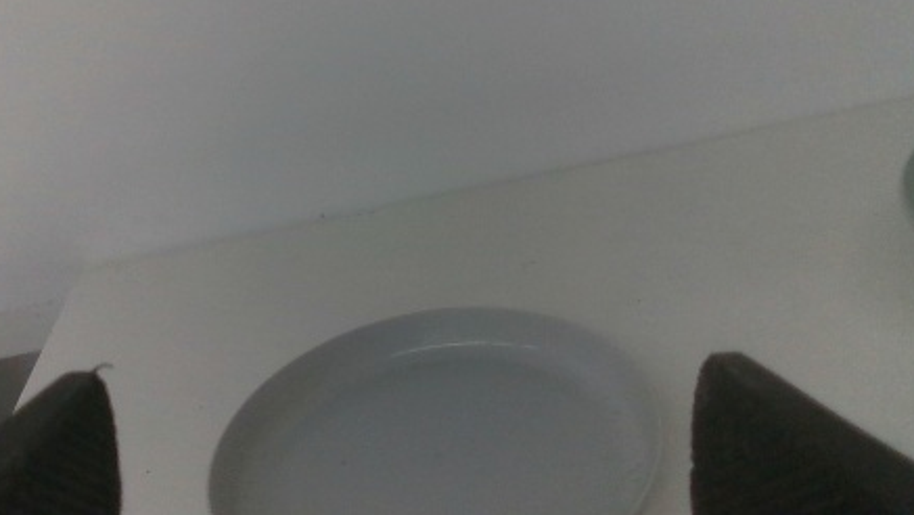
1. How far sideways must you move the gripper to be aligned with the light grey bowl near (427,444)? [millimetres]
Right by 20 millimetres.
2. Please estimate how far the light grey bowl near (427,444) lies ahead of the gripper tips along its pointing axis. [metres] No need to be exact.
0.25 metres.
